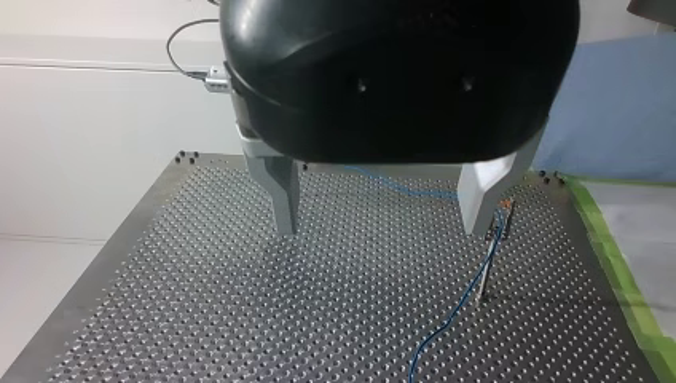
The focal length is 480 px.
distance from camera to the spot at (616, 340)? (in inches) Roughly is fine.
25
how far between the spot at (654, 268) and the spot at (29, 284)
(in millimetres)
1804
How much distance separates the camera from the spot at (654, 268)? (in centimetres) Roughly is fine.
78
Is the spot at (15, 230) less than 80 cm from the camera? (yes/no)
no
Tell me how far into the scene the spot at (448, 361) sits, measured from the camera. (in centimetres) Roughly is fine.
61
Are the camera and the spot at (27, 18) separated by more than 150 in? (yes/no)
no
